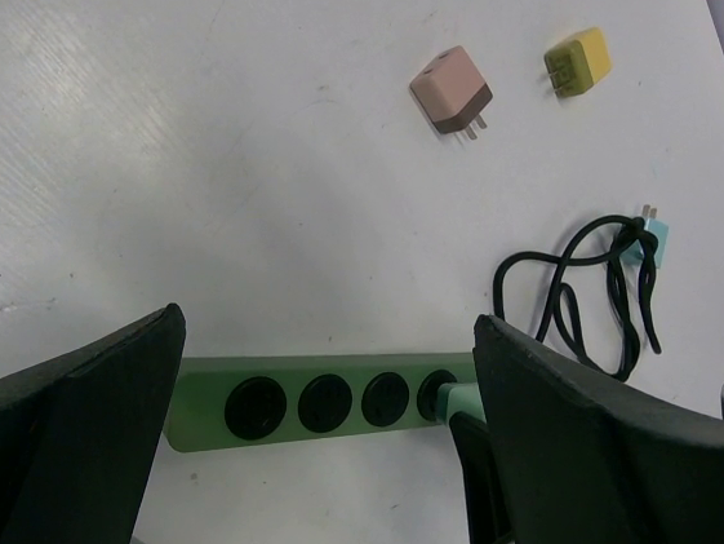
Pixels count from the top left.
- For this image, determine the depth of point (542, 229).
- Roughly 43.8 cm from the viewpoint.
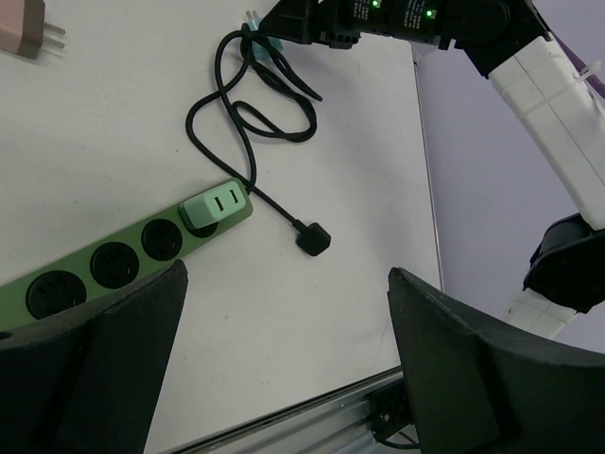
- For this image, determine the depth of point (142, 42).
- Roughly 36.4 cm from the viewpoint.
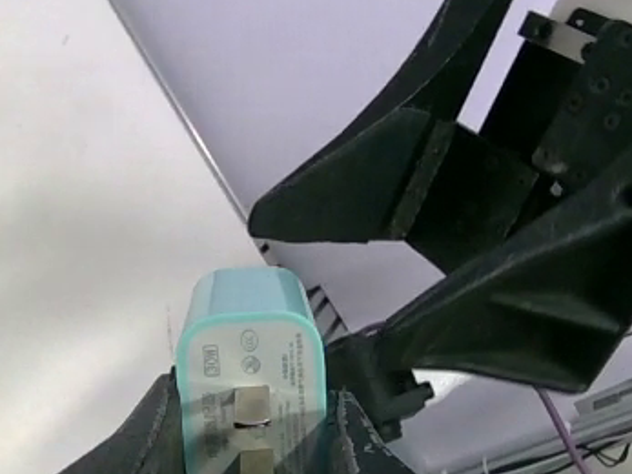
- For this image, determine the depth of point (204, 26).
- Roughly 83.5 cm from the viewpoint.
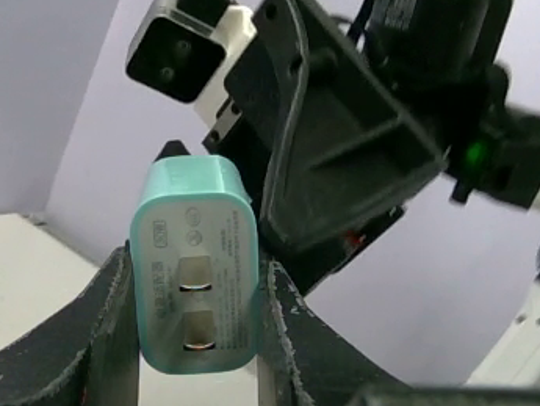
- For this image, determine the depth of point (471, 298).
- Roughly 84.1 cm from the viewpoint.
